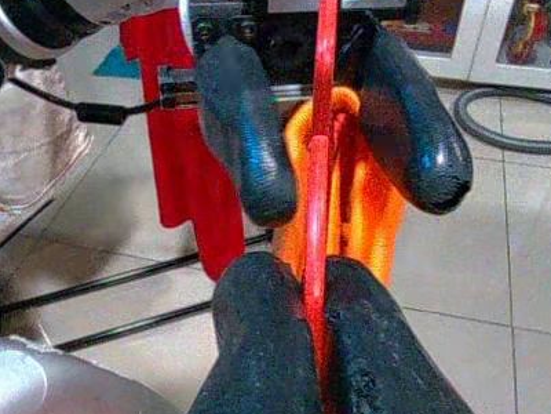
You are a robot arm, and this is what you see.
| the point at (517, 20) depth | 150.0 centimetres |
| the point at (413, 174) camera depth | 11.8 centimetres |
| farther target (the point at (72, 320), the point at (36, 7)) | The point at (72, 320) |
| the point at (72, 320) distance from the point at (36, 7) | 94.7 centimetres |
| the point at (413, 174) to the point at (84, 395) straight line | 41.0 centimetres |
